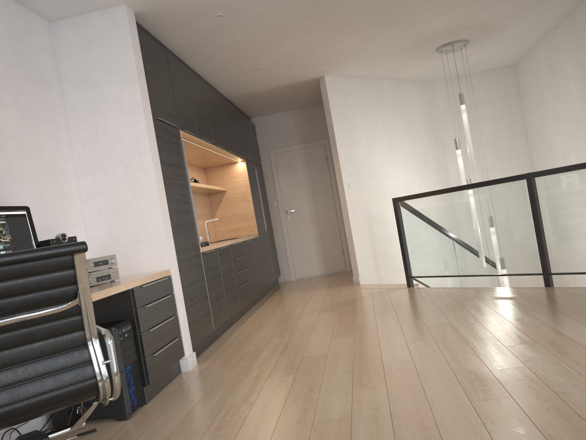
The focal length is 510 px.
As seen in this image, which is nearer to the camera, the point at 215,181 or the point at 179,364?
the point at 179,364

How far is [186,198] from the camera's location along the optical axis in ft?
14.1

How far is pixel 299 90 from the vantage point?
22.9ft

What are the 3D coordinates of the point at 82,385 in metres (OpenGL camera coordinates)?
(-0.74, -0.58, -1.77)

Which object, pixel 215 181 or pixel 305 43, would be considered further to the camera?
pixel 215 181

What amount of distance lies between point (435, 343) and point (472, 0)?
3.33 meters

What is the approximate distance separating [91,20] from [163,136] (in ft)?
3.17

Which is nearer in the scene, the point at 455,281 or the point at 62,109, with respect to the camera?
the point at 62,109

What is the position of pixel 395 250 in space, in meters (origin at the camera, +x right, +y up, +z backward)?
(1.40, -0.42, -6.93)

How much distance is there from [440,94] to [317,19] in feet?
12.6

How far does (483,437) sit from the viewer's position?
194 centimetres

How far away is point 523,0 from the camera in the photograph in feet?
16.5

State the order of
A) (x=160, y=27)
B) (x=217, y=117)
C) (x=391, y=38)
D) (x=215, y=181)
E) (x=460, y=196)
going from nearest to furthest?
(x=160, y=27) < (x=460, y=196) < (x=391, y=38) < (x=217, y=117) < (x=215, y=181)

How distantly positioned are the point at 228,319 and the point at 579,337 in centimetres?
316

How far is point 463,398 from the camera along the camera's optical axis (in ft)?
7.67

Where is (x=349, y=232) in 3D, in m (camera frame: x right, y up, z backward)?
(0.72, -0.16, -6.51)

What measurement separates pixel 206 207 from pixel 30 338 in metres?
5.19

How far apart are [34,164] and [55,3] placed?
116 centimetres

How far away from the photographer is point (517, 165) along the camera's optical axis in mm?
7728

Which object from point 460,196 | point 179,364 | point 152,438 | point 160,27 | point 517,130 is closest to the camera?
point 152,438

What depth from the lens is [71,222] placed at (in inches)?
142

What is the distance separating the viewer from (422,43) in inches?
230

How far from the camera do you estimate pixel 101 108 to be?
3.73m
